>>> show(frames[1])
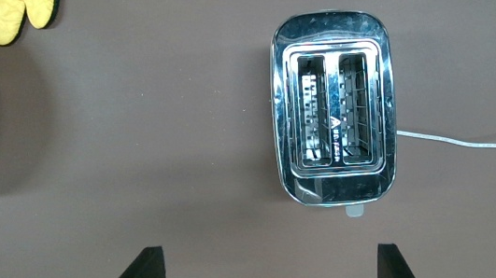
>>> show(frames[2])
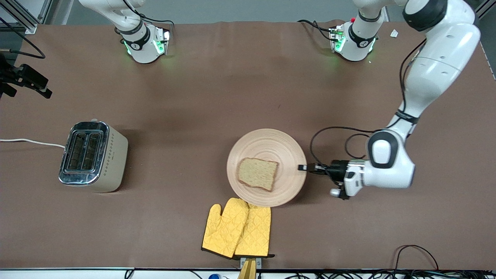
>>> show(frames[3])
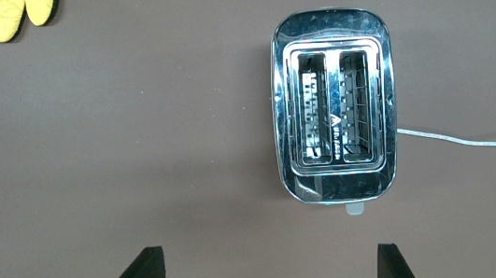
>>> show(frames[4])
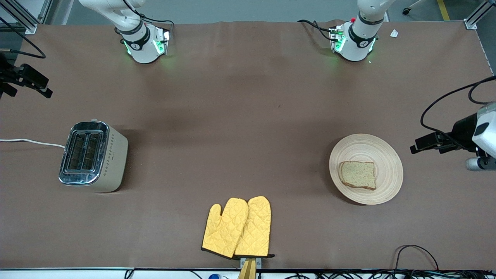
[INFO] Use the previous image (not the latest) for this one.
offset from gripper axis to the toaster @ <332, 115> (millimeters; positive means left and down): -59, -32
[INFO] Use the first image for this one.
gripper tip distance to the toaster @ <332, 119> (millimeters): 301
